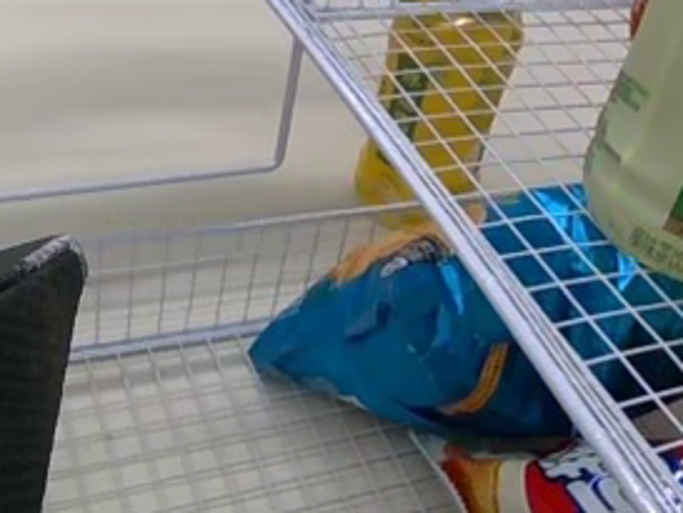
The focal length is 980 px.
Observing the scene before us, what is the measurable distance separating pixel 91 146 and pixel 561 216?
0.246 meters

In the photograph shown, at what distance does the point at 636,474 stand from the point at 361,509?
0.638 feet

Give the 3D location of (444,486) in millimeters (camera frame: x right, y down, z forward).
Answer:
(36, 79, 348)

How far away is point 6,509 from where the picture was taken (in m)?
0.080

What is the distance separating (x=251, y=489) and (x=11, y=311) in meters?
0.268

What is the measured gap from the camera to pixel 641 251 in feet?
0.770

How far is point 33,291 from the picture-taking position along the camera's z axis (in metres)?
0.086

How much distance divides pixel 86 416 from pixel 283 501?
78 millimetres

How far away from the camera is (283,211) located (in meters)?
0.457

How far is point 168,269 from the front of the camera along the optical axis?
1.368ft

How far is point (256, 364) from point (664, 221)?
0.192 meters

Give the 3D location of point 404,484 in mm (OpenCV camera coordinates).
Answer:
(22, 78, 348)

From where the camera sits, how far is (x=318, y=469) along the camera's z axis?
348mm

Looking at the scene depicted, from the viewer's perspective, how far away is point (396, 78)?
383 millimetres

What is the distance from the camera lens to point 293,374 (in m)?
0.363

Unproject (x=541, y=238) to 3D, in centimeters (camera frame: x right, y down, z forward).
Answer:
(6.5, -0.6, 31.8)

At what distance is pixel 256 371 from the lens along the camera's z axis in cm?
38.0
